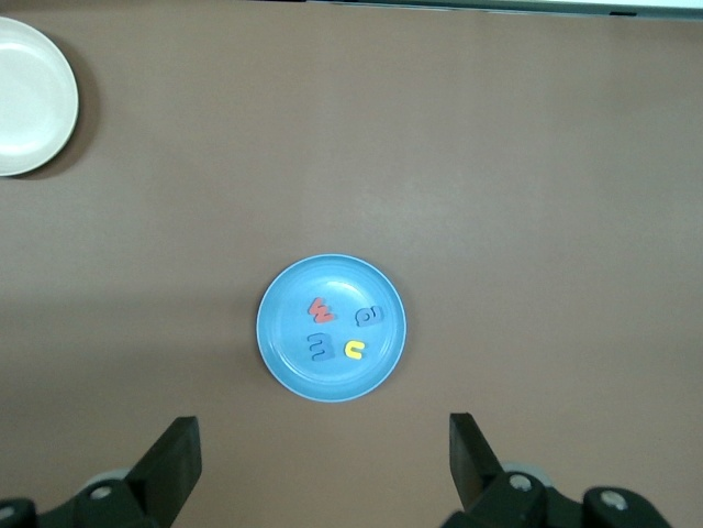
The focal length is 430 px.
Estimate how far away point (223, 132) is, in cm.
57.0
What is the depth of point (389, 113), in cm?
58.1
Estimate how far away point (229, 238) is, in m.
0.575
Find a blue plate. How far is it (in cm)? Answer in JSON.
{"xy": [289, 369], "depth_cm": 57.2}
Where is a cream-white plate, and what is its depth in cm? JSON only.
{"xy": [29, 95], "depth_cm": 55.2}
